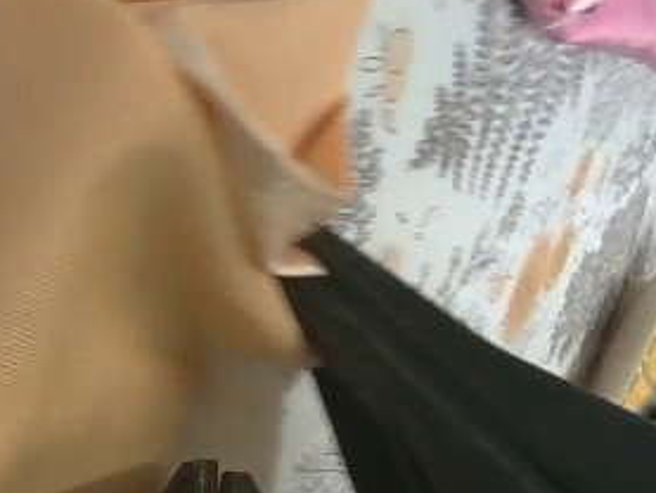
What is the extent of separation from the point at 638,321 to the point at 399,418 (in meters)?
0.466

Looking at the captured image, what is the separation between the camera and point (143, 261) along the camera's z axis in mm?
121

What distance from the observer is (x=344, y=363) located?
5.52 inches

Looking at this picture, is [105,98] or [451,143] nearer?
[105,98]

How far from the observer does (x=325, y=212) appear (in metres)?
0.132

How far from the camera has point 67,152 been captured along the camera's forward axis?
10.2cm

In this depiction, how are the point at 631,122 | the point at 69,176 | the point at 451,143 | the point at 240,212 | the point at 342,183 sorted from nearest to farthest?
the point at 69,176
the point at 240,212
the point at 342,183
the point at 451,143
the point at 631,122

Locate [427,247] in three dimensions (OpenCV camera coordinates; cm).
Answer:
(2.8, 0.1, 27.0)

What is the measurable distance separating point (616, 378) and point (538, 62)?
11.84 inches

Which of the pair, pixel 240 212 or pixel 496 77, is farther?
pixel 496 77

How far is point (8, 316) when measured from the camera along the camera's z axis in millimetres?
102

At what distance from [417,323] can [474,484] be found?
25 mm

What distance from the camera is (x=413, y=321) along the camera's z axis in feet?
0.456

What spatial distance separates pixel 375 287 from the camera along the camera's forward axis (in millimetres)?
140

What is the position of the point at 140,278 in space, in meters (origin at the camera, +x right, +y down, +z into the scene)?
(-0.025, 0.004, 0.123)

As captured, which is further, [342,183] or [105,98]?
[342,183]

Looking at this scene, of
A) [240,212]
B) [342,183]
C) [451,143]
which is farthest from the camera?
[451,143]

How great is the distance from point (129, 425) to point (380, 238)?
0.111 m

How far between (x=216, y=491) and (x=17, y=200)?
0.054m

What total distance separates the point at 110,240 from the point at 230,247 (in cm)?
1.9

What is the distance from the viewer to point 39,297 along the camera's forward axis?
0.104 meters

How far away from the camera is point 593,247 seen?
479 mm

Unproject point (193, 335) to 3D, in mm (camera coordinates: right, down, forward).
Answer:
(-21, 14, 143)
